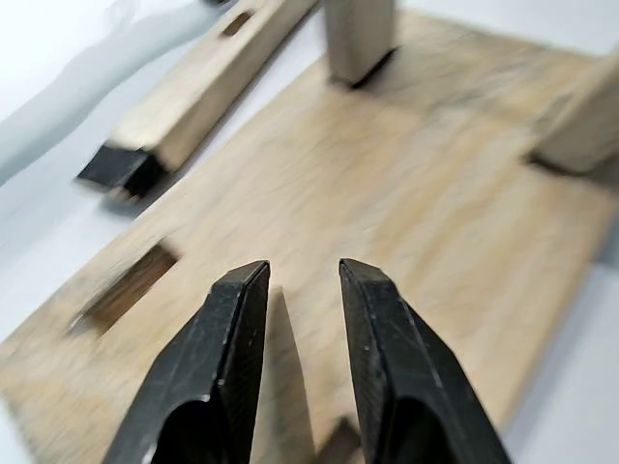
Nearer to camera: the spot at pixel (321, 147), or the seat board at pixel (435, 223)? the seat board at pixel (435, 223)
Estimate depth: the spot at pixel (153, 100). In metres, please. 0.176 metres
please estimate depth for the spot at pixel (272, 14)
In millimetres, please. 196 millimetres
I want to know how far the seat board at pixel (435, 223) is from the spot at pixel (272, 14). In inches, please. 7.1 inches
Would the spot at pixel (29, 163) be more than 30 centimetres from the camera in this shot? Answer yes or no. no
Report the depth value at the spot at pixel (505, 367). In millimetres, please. 95 millimetres
